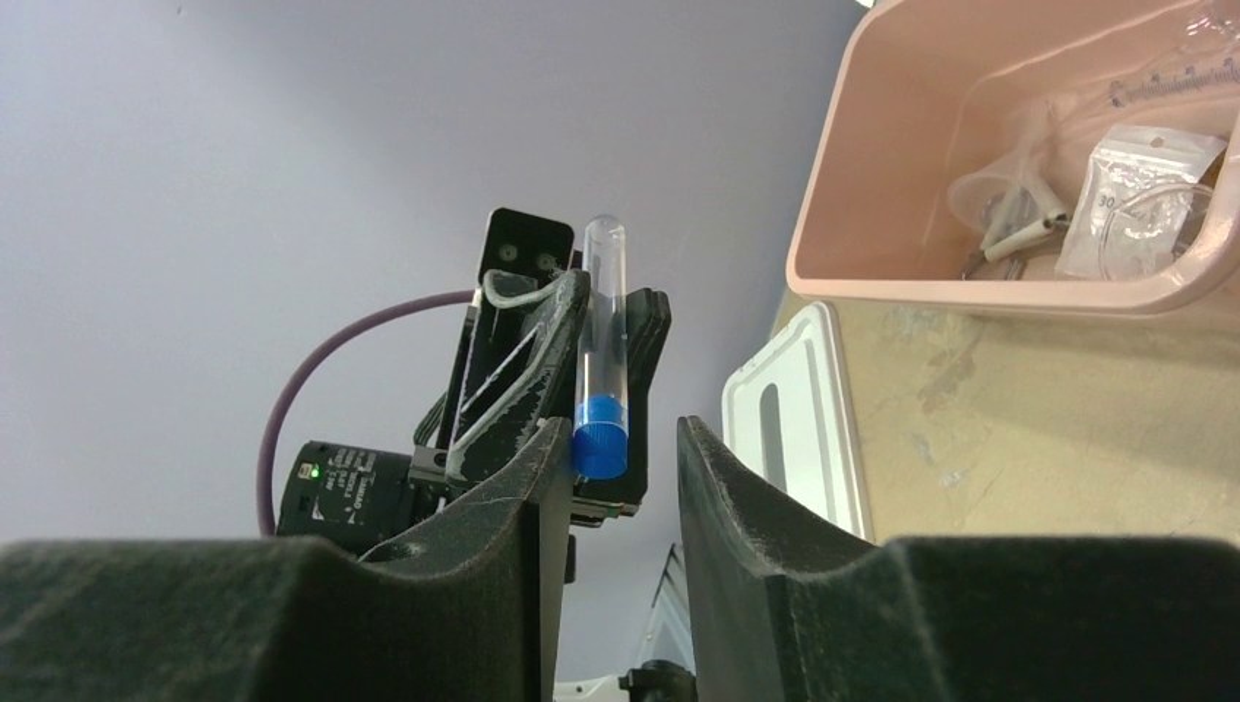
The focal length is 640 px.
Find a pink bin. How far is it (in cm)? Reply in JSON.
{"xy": [949, 59], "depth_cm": 46.0}
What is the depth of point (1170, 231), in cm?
34.2
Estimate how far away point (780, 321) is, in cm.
80.0
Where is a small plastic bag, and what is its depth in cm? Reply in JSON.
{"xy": [1147, 157], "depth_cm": 34.8}
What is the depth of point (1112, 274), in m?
0.373
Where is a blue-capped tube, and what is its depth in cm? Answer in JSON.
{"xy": [600, 427], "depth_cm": 13.9}
